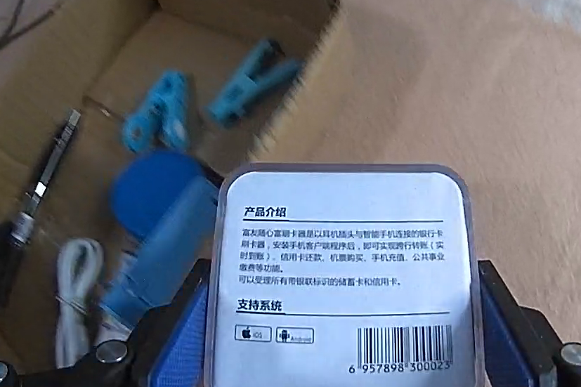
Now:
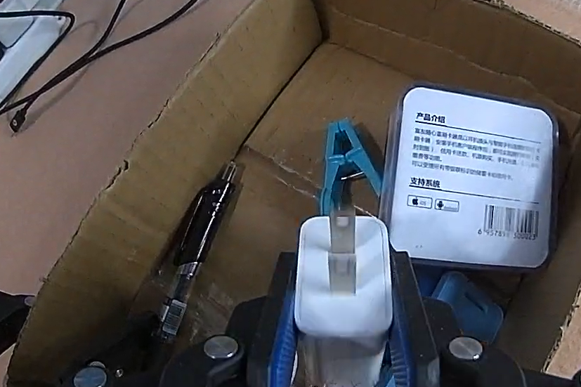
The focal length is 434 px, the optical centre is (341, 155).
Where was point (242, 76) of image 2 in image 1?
[79, 42]
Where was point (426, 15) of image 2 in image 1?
out of view
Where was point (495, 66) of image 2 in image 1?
[263, 7]
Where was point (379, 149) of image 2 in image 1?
[186, 91]
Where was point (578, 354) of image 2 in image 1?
hidden
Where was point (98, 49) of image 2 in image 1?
[4, 39]
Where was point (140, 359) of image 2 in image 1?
[5, 266]
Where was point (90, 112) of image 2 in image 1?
out of view
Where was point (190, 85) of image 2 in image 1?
[34, 49]
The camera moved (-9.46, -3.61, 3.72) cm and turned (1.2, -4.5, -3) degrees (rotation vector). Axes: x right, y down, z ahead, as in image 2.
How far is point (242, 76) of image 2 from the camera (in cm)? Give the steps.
In image 1: (79, 42)
Lens distortion: too large to triangulate
Depth ~ 20.9 cm
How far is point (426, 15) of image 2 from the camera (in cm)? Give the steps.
In image 1: out of view, so can't triangulate
Depth ~ 19.6 cm
